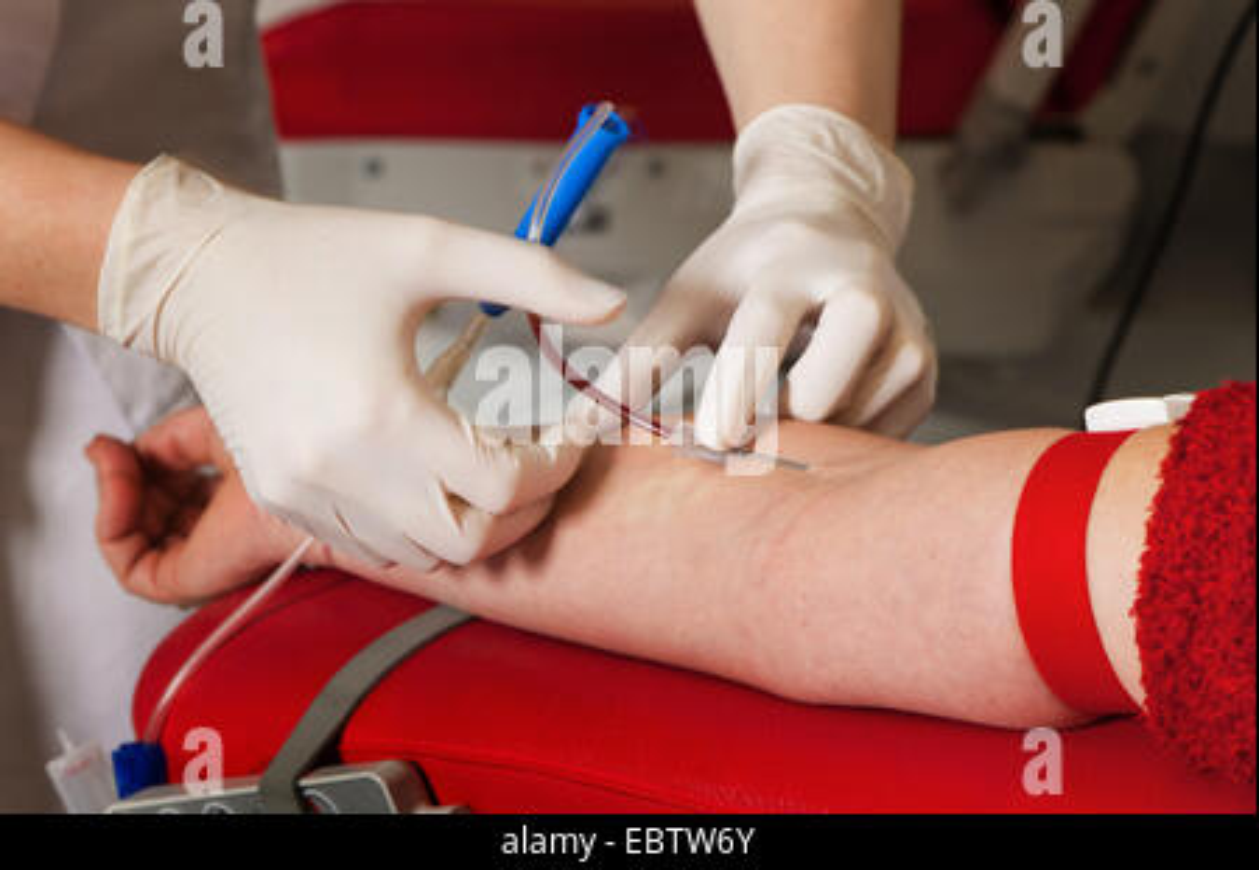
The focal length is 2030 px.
The estimated length of the blue clip at [574, 183] is 8.6 cm.
The white latex glove at [339, 359] is at a depth of 75.9 cm.
The blue clip at [574, 183] sits 74.2 cm from the camera.
To fit around the red elastic band at [1064, 574], the fingers should spread 2.4 cm.
